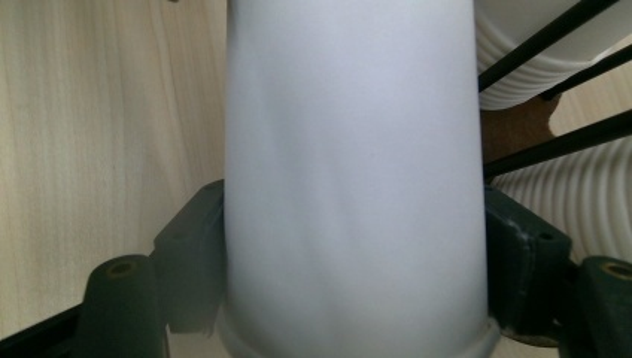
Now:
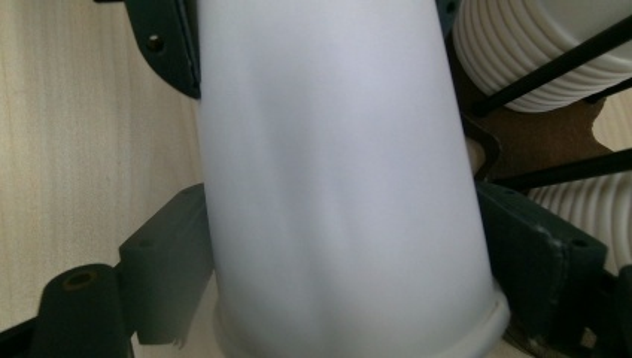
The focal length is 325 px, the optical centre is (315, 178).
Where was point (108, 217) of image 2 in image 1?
[105, 217]
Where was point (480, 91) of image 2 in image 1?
hidden
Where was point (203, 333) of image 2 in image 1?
hidden
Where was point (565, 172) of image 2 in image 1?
[512, 161]
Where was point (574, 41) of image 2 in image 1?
[513, 44]
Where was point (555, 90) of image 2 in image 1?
[507, 89]
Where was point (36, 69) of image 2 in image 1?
[37, 85]
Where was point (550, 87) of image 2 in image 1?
[502, 86]
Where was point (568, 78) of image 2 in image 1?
[516, 78]
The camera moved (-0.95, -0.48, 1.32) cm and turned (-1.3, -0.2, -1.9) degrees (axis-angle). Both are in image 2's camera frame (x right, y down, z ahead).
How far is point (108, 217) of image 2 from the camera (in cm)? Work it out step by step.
In image 1: (105, 217)
Lens distortion: small
Without the rotation = (105, 217) rotated by (1.3, 0.2, 1.9) degrees = (106, 203)
Disparity in y = 203 - 217 = -14 px
Pixels from centre = 203 - 178 = 25 px
Depth = (focal length * move down - pixels from centre * move ahead) / disparity = (325 * (-0.48) - 25 * 1.32) / (-14) = (-156 - 33) / (-14) = -189 / (-14) = 13.5 cm
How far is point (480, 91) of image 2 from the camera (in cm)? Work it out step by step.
In image 1: hidden, so can't triangulate
Depth by eye ≈ 15.4 cm
